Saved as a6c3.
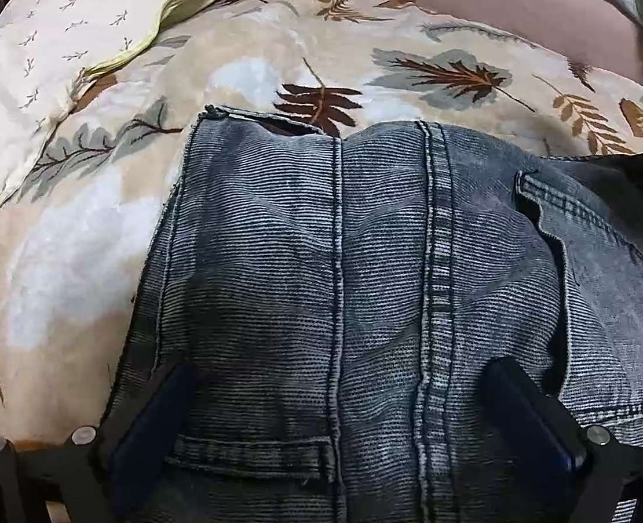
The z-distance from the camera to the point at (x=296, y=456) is 8.8cm.
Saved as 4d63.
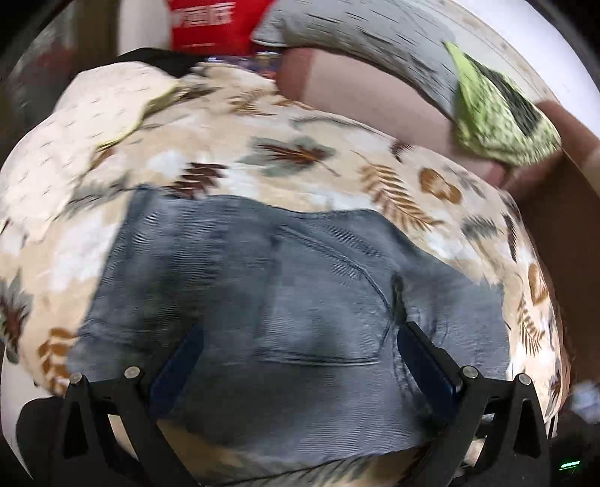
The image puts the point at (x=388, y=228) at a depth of 25.7cm.
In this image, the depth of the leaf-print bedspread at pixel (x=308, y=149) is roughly 34.1cm.
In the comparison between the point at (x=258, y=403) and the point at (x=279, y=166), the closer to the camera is the point at (x=258, y=403).
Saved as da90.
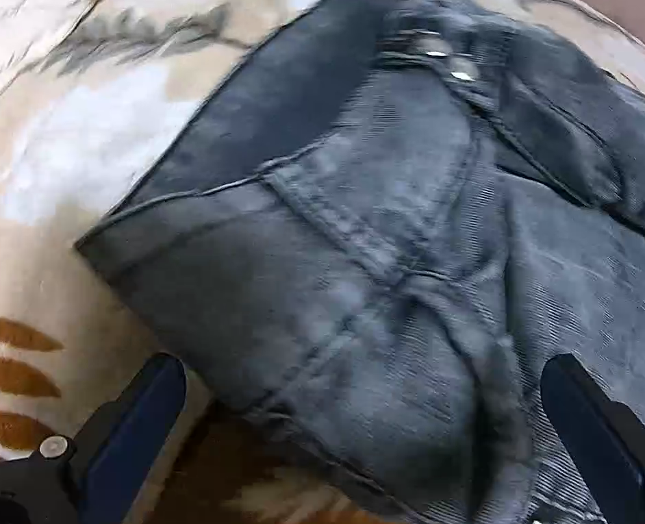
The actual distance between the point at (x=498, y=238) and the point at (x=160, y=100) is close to 16.1cm.
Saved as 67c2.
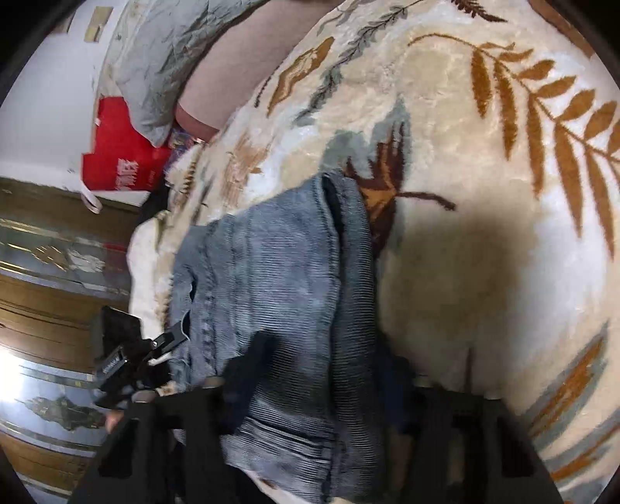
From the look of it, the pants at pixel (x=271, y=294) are 12.5cm from the camera.
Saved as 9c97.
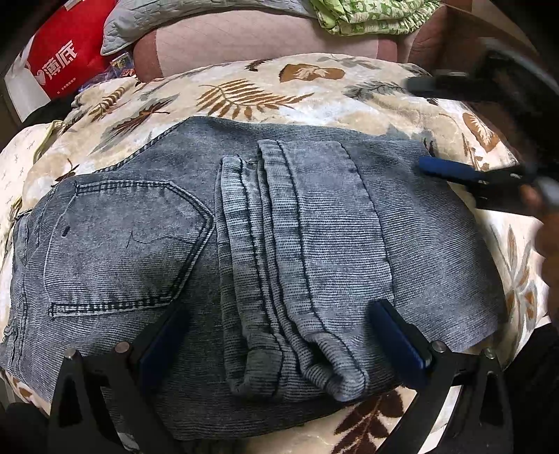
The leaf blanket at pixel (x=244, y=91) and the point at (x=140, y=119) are 15.9cm apart.
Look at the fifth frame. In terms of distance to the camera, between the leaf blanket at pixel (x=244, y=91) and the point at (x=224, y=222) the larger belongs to the leaf blanket at pixel (x=244, y=91).
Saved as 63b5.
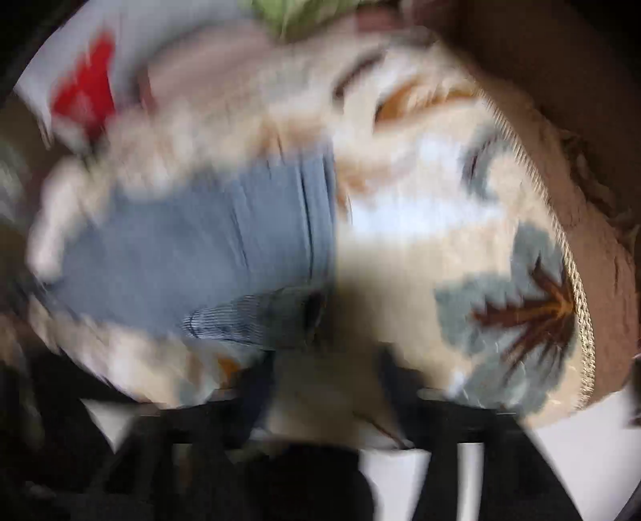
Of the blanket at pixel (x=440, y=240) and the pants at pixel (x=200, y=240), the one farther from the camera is the pants.
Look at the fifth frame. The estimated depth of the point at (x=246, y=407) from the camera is 7.8cm.
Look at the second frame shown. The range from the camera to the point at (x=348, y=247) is 23.5cm.
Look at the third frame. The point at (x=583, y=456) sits 7.7cm from the camera.
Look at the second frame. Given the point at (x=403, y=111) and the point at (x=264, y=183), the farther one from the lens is the point at (x=403, y=111).
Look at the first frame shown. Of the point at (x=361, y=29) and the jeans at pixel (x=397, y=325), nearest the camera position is the jeans at pixel (x=397, y=325).
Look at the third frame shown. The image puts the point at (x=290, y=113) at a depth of 16.7cm.
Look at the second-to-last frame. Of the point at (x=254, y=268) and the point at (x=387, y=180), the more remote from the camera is the point at (x=387, y=180).
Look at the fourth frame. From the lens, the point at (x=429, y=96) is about 9.1cm away.
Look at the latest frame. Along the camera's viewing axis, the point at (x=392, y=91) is 23.5cm out.
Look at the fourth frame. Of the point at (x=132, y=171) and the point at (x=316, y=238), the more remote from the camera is the point at (x=132, y=171).
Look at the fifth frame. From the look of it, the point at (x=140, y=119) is 23.1cm from the camera.
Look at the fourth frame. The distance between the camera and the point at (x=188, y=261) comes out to 19.1cm.
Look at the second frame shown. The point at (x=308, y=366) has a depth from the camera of 14.8cm.
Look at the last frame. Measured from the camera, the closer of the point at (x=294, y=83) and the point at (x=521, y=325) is the point at (x=521, y=325).
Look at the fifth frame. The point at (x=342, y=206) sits 12.1cm from the camera.
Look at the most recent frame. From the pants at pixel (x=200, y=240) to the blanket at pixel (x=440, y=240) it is 20.4cm.
